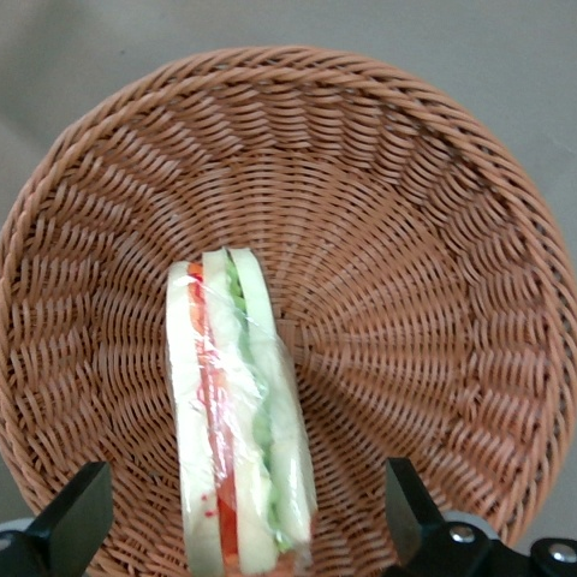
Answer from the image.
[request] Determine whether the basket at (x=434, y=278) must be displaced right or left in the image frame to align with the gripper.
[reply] left
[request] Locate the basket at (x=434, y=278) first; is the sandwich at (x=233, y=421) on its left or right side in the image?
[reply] left
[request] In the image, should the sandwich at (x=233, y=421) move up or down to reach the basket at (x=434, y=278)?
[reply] up
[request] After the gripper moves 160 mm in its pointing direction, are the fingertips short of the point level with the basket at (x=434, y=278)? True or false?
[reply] false
